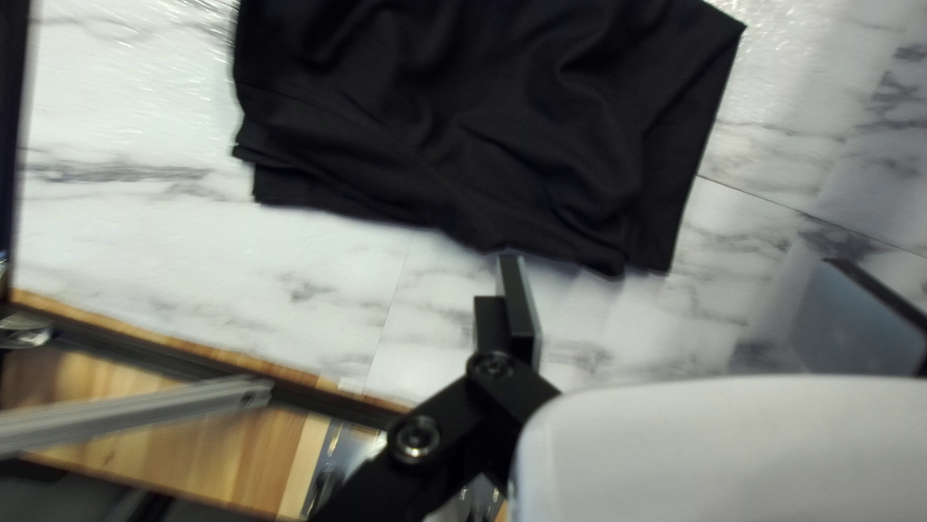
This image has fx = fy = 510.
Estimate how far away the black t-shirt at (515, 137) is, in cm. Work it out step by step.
True size ~ 36.8 cm
Opposite edges: (237, 137), (706, 137)
Size in the image = 706 - 237 = 469 px
Depth = focal length * true size / size in the image = 510 * 36.8 / 469 = 40.0 cm
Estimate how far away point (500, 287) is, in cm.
13.0
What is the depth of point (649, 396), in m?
0.08
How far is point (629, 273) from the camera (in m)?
0.44
